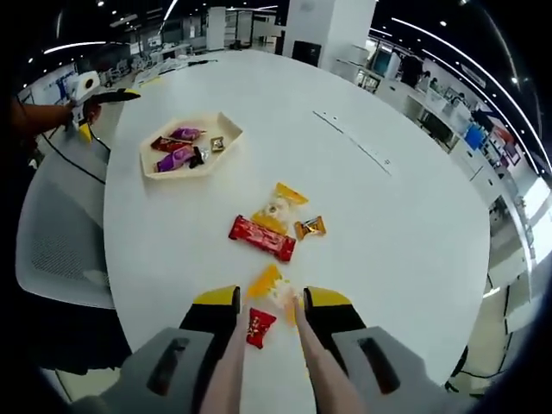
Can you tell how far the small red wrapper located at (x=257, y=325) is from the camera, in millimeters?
169

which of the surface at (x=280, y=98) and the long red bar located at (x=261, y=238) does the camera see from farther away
surface at (x=280, y=98)

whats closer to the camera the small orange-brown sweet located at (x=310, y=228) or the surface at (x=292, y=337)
surface at (x=292, y=337)

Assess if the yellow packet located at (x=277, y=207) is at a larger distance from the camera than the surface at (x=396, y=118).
no

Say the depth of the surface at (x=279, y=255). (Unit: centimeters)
22

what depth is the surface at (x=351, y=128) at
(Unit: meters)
0.45

